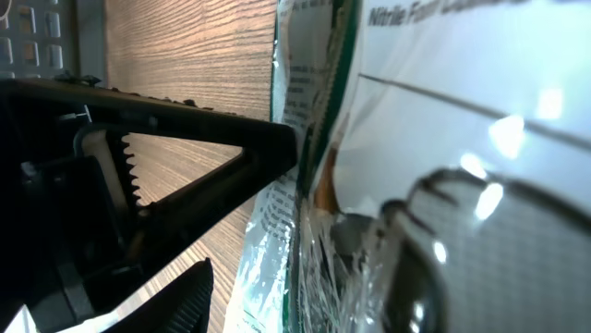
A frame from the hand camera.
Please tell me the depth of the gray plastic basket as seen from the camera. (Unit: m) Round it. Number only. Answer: 0.35
